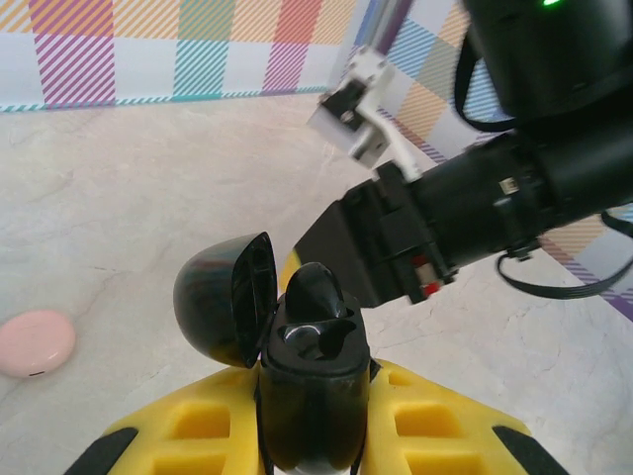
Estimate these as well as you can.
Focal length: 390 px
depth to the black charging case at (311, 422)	6.2cm
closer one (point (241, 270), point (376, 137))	point (241, 270)
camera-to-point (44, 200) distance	38.2cm
